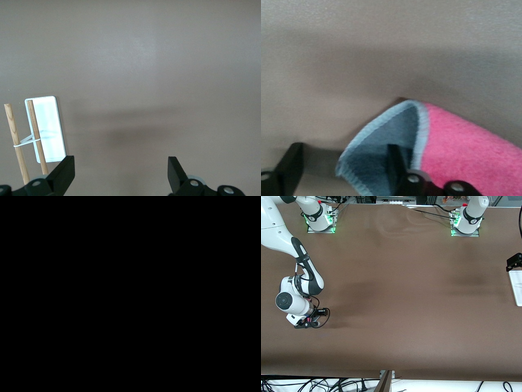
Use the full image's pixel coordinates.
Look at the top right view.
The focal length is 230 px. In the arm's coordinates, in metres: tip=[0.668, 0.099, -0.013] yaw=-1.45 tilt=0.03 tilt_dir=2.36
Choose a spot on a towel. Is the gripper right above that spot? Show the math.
Towel: pixel (468, 150)
Spot straight below the gripper: (345, 156)
Gap right in the picture: about 0.074 m
Gap up in the picture: about 0.016 m
Picture right, in the arm's axes = (cos(yaw), sin(yaw)) = (cos(-1.45), sin(-1.45)) = (0.121, -0.993)
Picture up, in the arm's axes = (-sin(yaw), cos(yaw)) = (0.993, 0.121)
Move = gap right * picture right + gap up * picture up = 0.074 * (0.121, -0.993) + 0.016 * (0.993, 0.121) = (0.025, -0.072) m
New position = tip + move = (0.668, 0.099) + (0.025, -0.072) = (0.693, 0.027) m
Length of the move = sqrt(0.025^2 + (-0.072)^2) = 0.076 m
Lined up (within 0.02 m)? 0.076 >= 0.02, so no
